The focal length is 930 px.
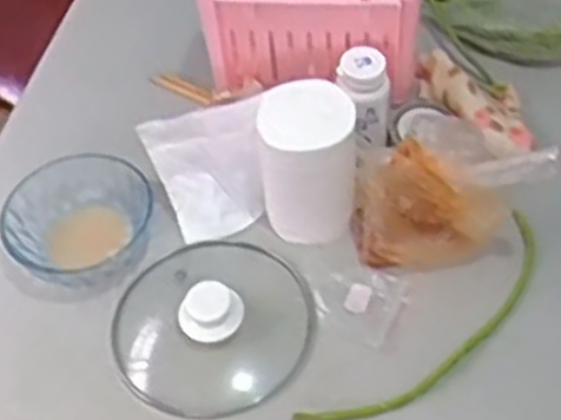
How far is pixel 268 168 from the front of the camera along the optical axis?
0.821m

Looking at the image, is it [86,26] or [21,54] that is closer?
[86,26]

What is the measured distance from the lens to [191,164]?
2.757 feet

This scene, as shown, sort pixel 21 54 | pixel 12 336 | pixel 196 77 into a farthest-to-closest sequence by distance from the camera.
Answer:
pixel 21 54, pixel 196 77, pixel 12 336

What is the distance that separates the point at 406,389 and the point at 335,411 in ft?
0.215

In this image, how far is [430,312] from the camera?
0.797 m

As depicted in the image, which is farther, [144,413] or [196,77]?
[196,77]

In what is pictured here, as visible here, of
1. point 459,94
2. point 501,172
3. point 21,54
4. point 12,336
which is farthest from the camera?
point 21,54

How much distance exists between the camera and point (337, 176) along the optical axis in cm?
82.8

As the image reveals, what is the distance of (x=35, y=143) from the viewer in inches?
36.93

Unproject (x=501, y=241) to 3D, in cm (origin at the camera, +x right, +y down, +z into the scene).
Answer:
(20.5, 3.0, 84.8)

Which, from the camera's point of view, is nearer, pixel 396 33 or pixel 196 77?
pixel 396 33

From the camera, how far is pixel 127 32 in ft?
3.386

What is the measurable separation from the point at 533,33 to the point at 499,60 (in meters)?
0.046

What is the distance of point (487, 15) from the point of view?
0.971 m

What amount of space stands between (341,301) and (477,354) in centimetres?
12.7

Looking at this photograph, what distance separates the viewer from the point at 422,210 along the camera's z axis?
2.482 feet

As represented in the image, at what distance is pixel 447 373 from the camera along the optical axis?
2.470 ft

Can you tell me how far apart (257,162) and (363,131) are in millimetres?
107

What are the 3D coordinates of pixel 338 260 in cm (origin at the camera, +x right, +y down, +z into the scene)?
(5.3, 4.5, 84.1)

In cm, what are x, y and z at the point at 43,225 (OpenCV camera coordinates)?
(-21.3, 1.3, 86.6)

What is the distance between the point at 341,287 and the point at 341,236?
0.194ft
